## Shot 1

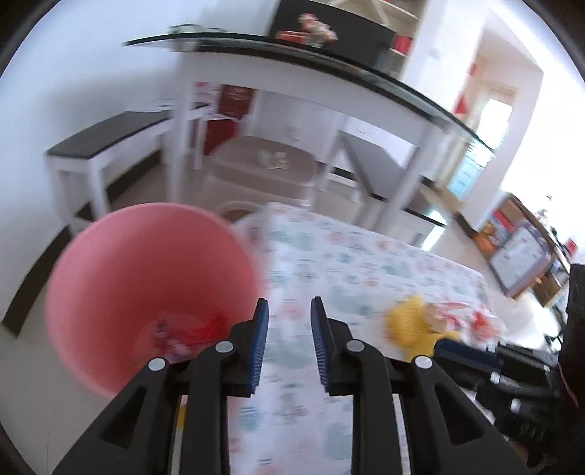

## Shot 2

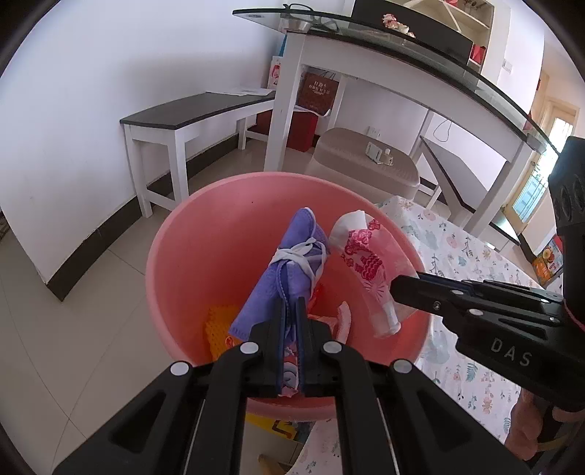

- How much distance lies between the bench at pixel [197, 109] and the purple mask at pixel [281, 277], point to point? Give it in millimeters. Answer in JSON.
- {"answer_mm": 739}
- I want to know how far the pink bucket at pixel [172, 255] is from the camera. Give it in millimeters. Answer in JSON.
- {"answer_mm": 158}
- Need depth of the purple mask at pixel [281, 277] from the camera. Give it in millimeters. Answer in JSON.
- {"answer_mm": 127}
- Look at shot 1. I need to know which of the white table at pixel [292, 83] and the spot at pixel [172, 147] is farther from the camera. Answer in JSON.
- {"answer": "spot at pixel [172, 147]"}
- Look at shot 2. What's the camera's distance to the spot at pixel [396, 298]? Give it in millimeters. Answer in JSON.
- {"answer_mm": 121}
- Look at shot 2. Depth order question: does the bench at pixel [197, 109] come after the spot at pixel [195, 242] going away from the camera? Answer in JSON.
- {"answer": true}
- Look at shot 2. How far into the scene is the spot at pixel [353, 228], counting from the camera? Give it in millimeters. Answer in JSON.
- {"answer_mm": 137}
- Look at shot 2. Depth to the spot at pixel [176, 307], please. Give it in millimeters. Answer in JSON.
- {"answer_mm": 158}
